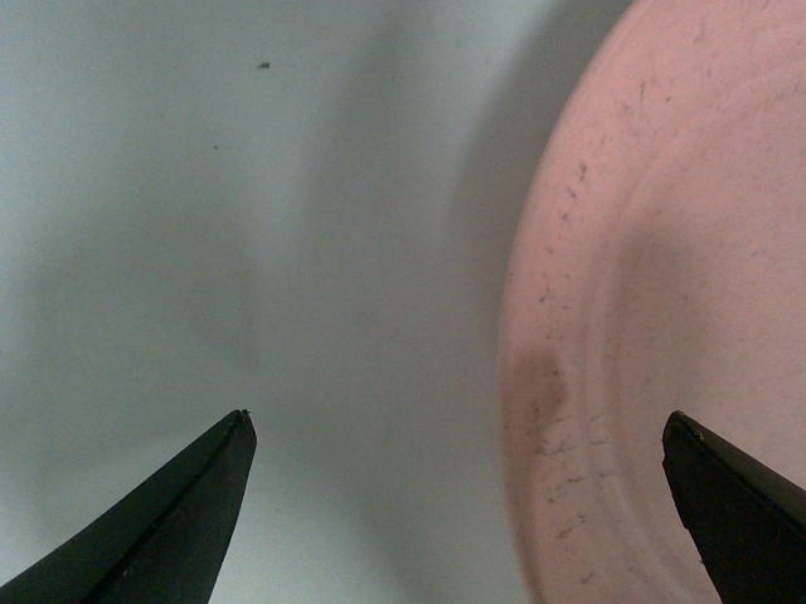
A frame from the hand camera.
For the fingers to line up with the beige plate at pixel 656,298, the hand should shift 52 millimetres to the right.
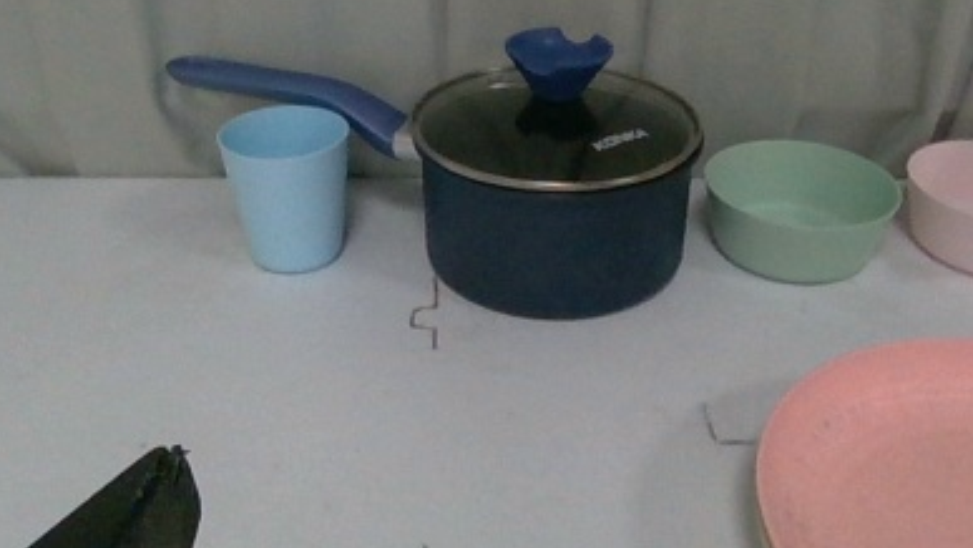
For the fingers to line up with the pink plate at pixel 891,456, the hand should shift 173 millimetres to the right.
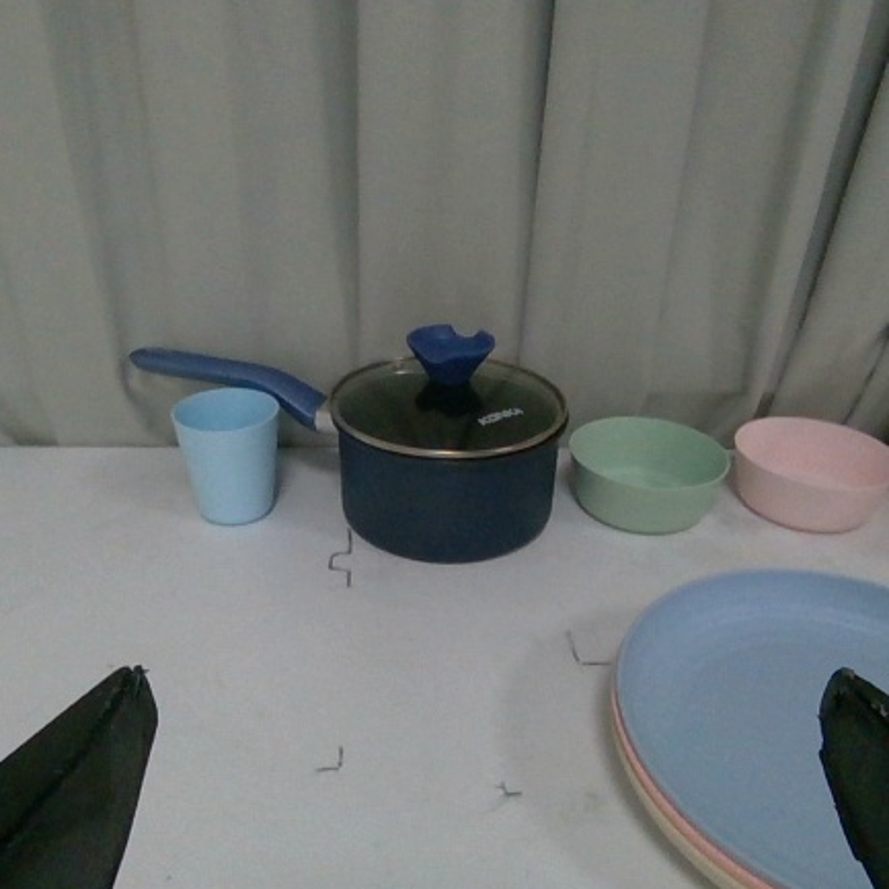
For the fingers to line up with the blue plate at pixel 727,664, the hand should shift 178 millimetres to the right.
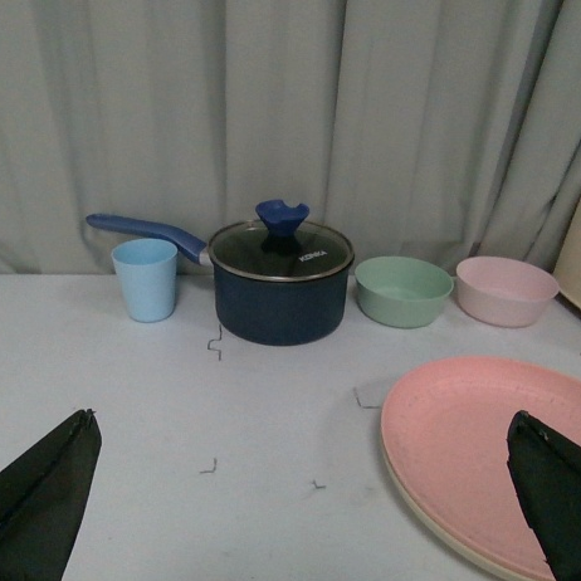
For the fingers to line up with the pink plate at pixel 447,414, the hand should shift 173 millimetres to the right.
